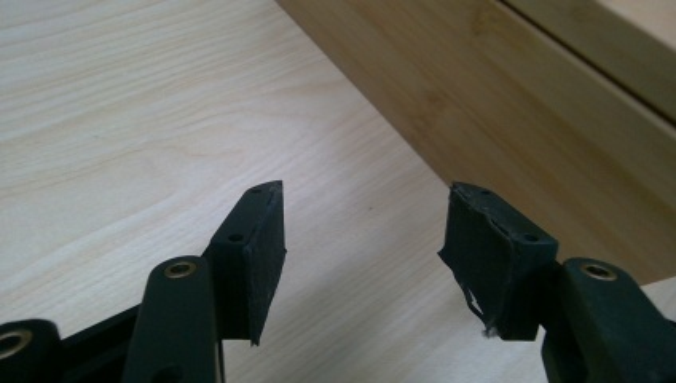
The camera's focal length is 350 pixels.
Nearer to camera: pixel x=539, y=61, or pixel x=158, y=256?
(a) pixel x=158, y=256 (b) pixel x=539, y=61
(b)
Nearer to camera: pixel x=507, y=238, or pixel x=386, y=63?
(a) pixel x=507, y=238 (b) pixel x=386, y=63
(a)
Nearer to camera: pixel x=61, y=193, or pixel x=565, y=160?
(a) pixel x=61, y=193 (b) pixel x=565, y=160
(b)
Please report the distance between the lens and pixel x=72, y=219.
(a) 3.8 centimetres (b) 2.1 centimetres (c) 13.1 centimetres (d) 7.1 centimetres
(c)
